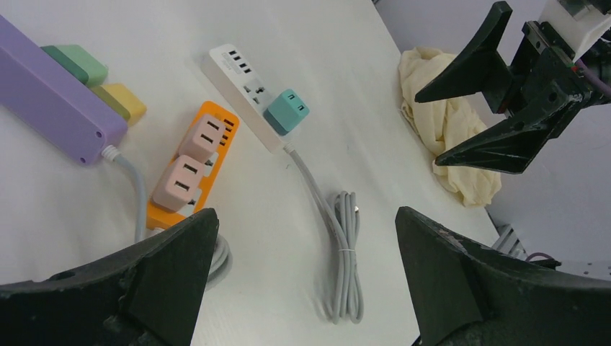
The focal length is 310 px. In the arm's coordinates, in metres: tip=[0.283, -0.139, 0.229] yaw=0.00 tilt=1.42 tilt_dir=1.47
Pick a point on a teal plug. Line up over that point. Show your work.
Teal plug: pixel (287, 111)
Where the gripper would land: (189, 283)
Gap right in the picture ~ 0.066 m
Gap up in the picture ~ 0.198 m
Picture right, in the arm's axes = (cos(yaw), sin(yaw)) = (cos(0.00), sin(0.00)) = (1.000, 0.000)
Picture up, in the arm's axes = (-sin(yaw), cos(yaw)) = (0.000, 1.000)
Move = gap right * picture right + gap up * picture up = 0.066 * (1.000, 0.000) + 0.198 * (0.000, 1.000) = (0.066, 0.198) m
Goal = tip + move = (0.283, -0.139) + (0.066, 0.198) = (0.349, 0.059) m
Distance to move = sqrt(0.066**2 + 0.198**2) = 0.209 m
Lined up already (within 0.02 m)? 0.209 >= 0.02, so no
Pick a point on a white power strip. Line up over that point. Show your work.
White power strip: pixel (232, 75)
Where the gripper would land: (189, 283)
Gap right in the picture ~ 0.001 m
Gap up in the picture ~ 0.254 m
Picture right, in the arm's axes = (cos(yaw), sin(yaw)) = (cos(0.00), sin(0.00)) = (1.000, 0.000)
Picture up, in the arm's axes = (-sin(yaw), cos(yaw)) = (0.000, 1.000)
Move = gap right * picture right + gap up * picture up = 0.001 * (1.000, 0.000) + 0.254 * (0.000, 1.000) = (0.001, 0.254) m
Goal = tip + move = (0.283, -0.139) + (0.001, 0.254) = (0.284, 0.115) m
Distance to move = sqrt(0.001**2 + 0.254**2) = 0.254 m
Lined up already (within 0.02 m)? 0.254 >= 0.02, so no
